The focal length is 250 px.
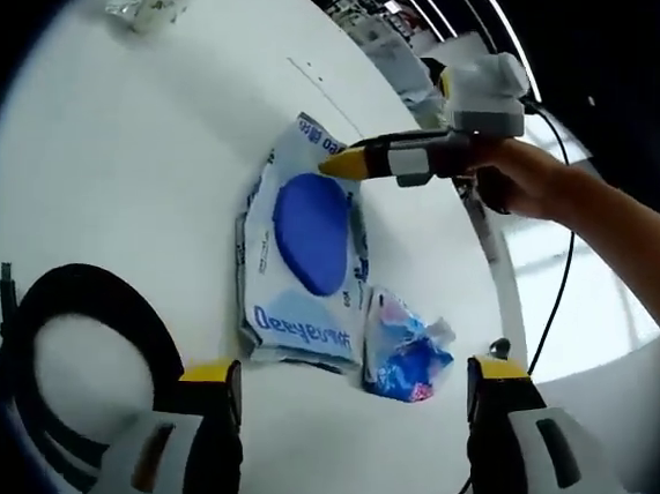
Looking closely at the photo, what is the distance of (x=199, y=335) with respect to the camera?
11.0 cm

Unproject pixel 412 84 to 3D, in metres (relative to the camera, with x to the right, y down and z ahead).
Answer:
(0.471, -0.989, 1.183)

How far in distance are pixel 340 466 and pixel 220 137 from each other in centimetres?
27.0

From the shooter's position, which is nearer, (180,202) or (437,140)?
(180,202)

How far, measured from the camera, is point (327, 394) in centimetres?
15.7

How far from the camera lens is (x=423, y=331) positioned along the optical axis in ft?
0.623

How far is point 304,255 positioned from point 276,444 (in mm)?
132

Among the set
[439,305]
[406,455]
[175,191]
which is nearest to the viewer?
[175,191]

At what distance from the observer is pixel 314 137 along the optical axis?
0.222 meters

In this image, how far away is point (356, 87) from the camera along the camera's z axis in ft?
1.394

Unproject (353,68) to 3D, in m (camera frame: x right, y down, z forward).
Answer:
(0.045, -0.422, 0.465)

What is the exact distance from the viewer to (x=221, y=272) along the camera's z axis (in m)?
0.132

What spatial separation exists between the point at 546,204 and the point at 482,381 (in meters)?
0.194

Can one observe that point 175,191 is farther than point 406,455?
No

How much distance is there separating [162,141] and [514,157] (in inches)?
10.49

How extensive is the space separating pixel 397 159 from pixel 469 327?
0.523 meters

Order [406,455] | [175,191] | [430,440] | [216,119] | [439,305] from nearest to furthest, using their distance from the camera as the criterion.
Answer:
[175,191], [216,119], [406,455], [430,440], [439,305]

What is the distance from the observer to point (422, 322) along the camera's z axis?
28.0 cm

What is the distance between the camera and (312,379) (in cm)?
15.4

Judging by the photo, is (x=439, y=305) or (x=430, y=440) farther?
(x=439, y=305)

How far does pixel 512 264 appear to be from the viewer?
200.1 centimetres

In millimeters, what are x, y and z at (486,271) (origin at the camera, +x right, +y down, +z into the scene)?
(802, 121, 1078)

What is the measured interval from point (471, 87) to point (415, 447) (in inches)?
14.96
